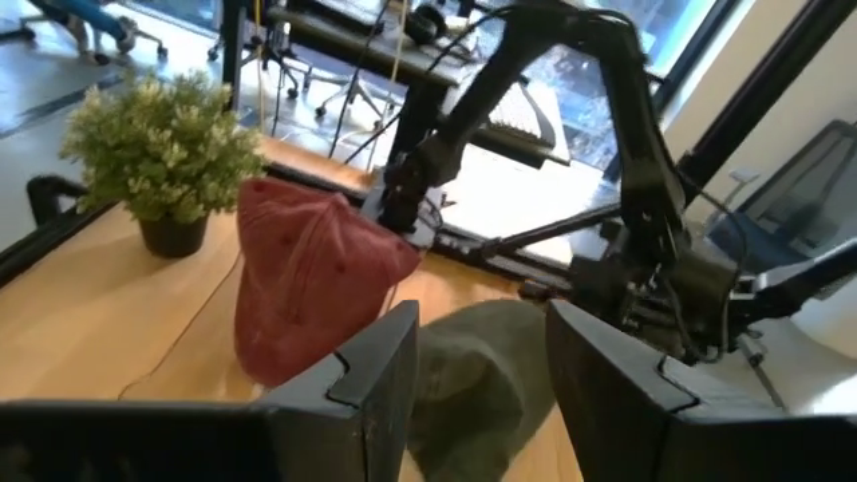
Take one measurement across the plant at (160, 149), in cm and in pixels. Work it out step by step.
Physical span ≈ 13.8 cm
Edge pixels: (158, 79), (163, 217)
Span in the image = √((163 - 158)² + (217 - 79)²) = 138 px
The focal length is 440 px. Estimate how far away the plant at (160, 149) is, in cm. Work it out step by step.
Distance = focal length × physical span / span in the image = 440 × 13.8 / 138 = 44.0 cm
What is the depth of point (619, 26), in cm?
44.5
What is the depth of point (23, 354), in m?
0.40
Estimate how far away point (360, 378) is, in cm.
7.0
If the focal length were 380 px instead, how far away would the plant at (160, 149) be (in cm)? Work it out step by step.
Distance = focal length × physical span / span in the image = 380 × 13.8 / 138 = 38.0 cm
